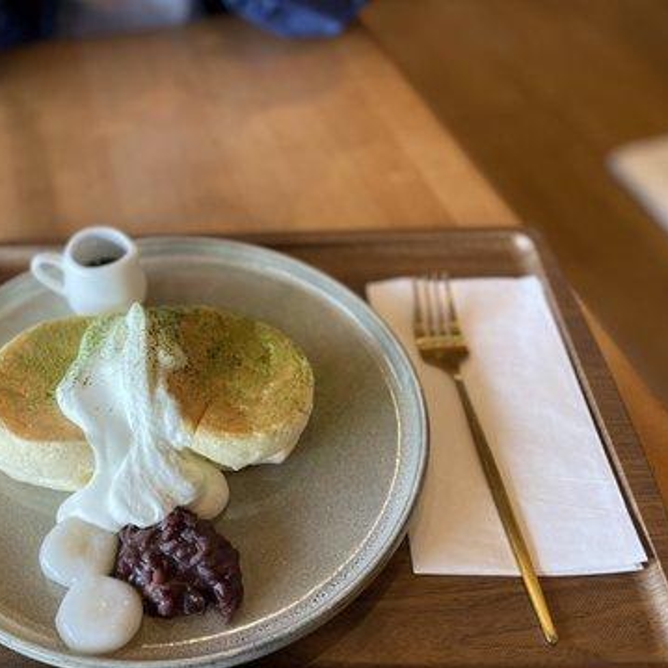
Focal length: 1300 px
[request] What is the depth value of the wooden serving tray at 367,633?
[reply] about 52.9 cm
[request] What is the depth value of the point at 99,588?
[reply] about 52.5 cm
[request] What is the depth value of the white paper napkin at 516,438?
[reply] about 59.4 cm
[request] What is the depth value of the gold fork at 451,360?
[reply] about 62.8 cm
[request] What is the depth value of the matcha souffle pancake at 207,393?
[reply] about 56.6 cm
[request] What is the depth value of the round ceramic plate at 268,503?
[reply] about 56.4 cm
